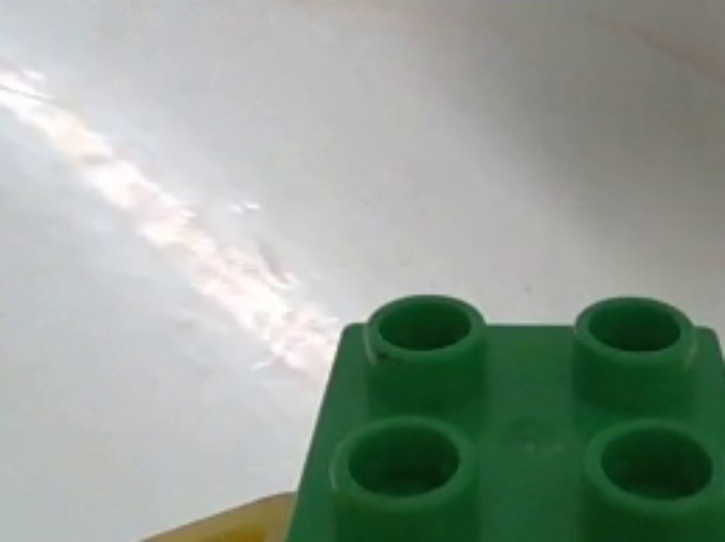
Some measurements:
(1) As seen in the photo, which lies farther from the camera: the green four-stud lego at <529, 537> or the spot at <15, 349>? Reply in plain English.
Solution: the spot at <15, 349>
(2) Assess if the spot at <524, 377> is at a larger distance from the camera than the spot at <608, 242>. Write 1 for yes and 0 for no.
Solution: 0
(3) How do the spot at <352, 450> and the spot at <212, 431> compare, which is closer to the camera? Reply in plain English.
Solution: The closer one is the spot at <352, 450>.
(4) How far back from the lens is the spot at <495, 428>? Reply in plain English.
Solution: About 3.3 inches.
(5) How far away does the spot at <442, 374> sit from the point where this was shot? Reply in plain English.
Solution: Looks like 3.4 inches.
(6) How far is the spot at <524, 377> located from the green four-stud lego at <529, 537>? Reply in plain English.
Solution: The distance is about 0.8 inches.
